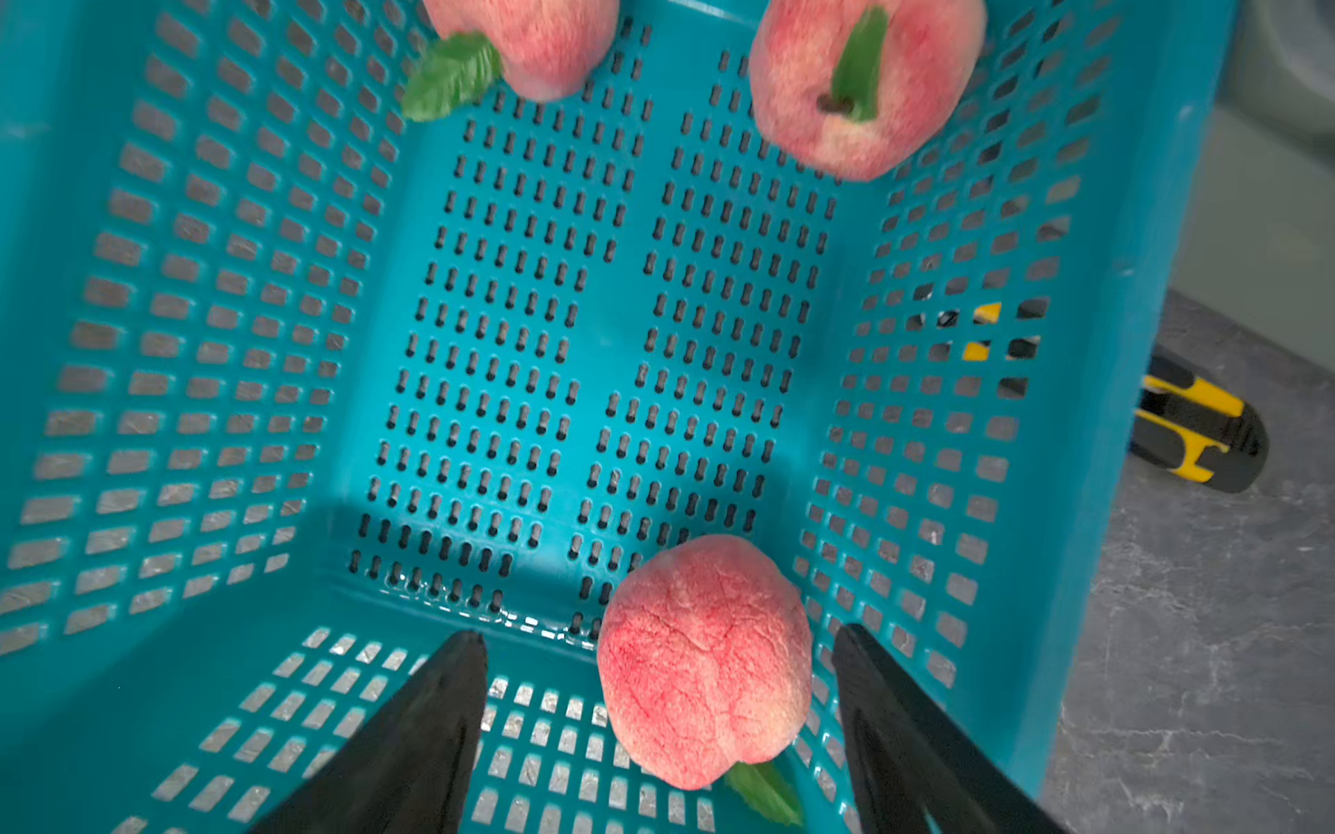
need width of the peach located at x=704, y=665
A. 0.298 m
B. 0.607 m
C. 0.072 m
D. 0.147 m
C
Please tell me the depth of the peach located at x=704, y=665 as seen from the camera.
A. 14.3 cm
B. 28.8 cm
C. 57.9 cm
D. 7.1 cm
A
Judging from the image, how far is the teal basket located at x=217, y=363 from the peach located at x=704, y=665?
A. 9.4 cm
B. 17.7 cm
B
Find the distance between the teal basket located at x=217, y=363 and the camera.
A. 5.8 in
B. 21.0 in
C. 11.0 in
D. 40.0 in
A
